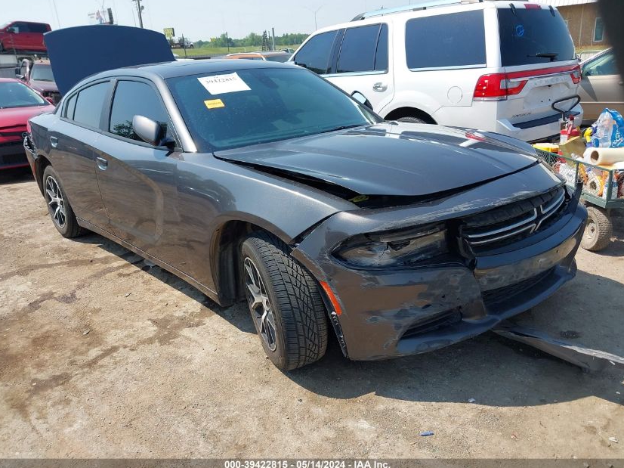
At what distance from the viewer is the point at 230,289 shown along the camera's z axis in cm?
312

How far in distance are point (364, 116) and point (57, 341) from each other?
8.57 ft

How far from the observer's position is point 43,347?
3288 millimetres

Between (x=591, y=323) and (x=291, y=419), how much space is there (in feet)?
6.13

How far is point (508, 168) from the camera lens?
106 inches

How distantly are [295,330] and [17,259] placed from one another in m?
3.51

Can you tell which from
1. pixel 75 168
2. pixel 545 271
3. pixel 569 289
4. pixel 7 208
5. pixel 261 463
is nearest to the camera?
pixel 261 463

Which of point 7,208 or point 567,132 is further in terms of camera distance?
point 7,208

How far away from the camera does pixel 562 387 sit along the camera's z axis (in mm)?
2532

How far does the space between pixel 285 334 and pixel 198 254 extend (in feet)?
2.84

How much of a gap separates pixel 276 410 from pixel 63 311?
2023mm

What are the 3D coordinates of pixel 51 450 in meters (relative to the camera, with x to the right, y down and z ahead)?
(-1.20, 1.00, 2.40)

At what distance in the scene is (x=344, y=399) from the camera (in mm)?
2581

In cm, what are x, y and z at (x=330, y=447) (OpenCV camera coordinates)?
(8, 93, 228)

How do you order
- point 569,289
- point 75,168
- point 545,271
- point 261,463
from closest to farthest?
point 261,463
point 545,271
point 569,289
point 75,168

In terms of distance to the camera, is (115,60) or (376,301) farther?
(115,60)

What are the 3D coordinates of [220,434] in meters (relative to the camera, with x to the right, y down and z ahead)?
(-0.42, 0.93, 2.42)

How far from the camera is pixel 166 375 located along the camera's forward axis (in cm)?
290

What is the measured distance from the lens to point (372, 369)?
2788 mm

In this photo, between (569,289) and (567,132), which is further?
(567,132)

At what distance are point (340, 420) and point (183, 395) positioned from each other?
85cm

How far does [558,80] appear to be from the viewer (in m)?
5.45

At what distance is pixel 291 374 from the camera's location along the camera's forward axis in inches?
111
